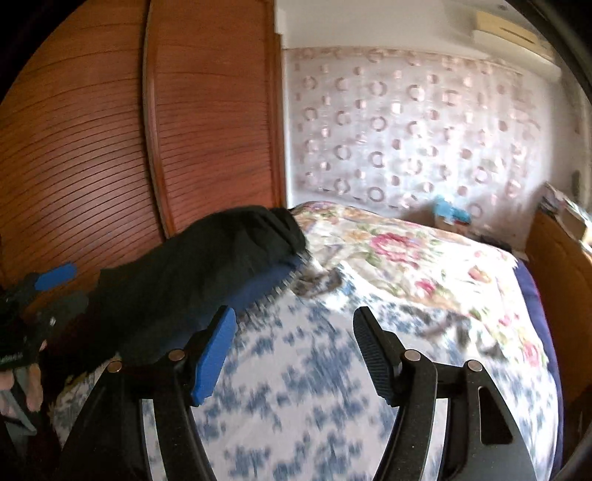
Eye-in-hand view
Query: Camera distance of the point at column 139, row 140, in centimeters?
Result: Maybe 58.1 centimeters.
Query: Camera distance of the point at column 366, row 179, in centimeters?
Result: Maybe 188.3 centimeters.
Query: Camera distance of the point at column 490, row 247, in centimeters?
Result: Maybe 101.6 centimeters.
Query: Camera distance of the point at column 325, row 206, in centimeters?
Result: Maybe 142.9 centimeters.
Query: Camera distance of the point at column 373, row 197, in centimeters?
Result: Maybe 192.3 centimeters.
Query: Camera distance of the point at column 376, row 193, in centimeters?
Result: Maybe 189.8 centimeters.
